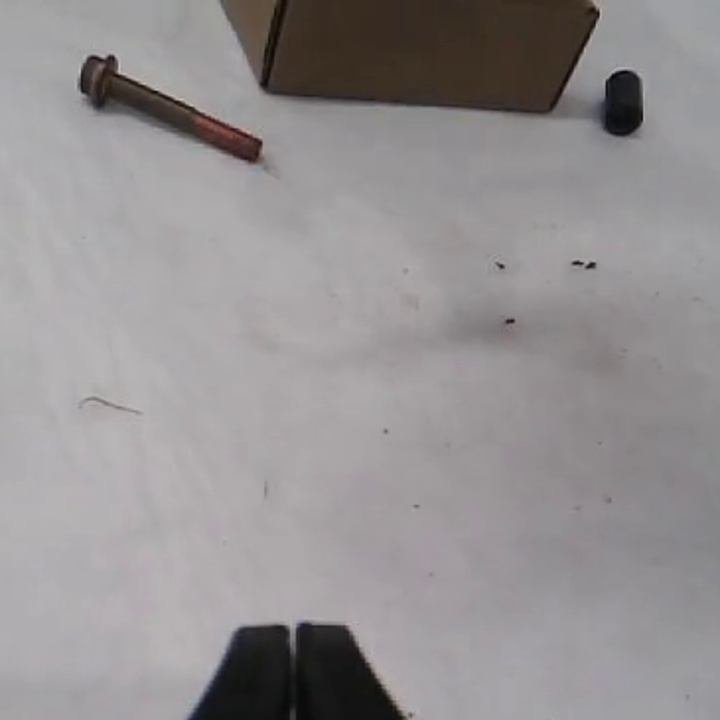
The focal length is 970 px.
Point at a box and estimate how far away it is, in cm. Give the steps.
Pixel: (407, 52)
Opposite edges: (245, 57), (580, 57)
Apparent span = 580 - 245 = 335 px
Actual span ~ 15.4 cm
Distance from the camera = focal length * actual span / apparent span = 970 * 15.4 / 335 = 44.6 cm
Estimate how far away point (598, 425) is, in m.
0.33
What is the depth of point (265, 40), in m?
0.41
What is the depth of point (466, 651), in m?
0.26
